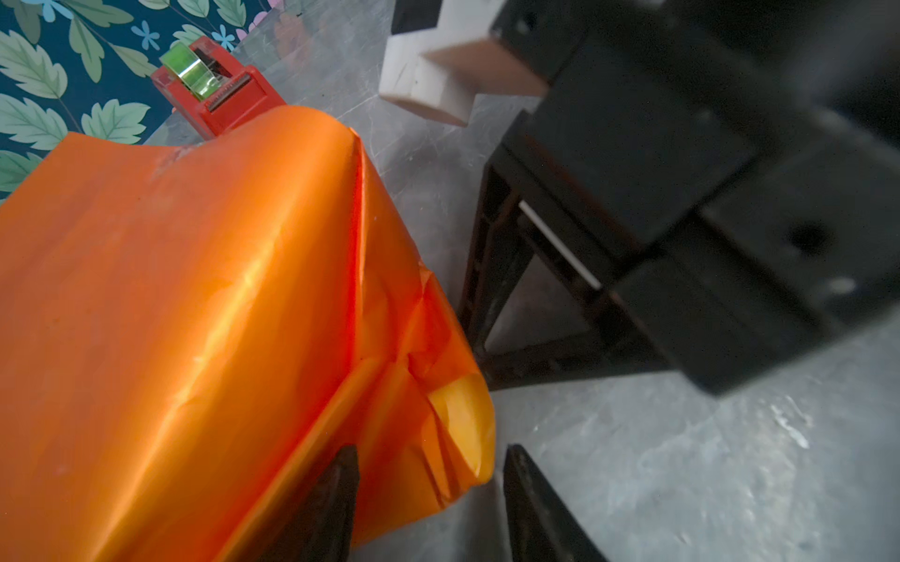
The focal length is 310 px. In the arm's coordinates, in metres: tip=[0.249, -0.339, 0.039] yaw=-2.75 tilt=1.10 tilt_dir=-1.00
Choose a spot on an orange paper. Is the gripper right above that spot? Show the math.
Orange paper: pixel (229, 329)
Where the gripper would land: (455, 475)
Offset right in the picture ≈ -0.032 m
Offset up in the picture ≈ 0.023 m
Picture right, in the arm's axes = (cos(yaw), sin(yaw)) = (cos(-2.75), sin(-2.75)) = (-0.924, -0.382)
Picture up, in the arm's axes = (-sin(yaw), cos(yaw)) = (0.382, -0.924)
Move = offset right · picture right + offset up · picture up = -0.032 · (-0.924, -0.382) + 0.023 · (0.382, -0.924) = (0.038, -0.009) m
Target = tip + move = (0.249, -0.339) + (0.038, -0.009) = (0.287, -0.348) m
Length of the move = √(0.038² + (-0.009)²) = 0.039 m
Lined up (within 0.02 m)? 0.039 ≥ 0.02, so no
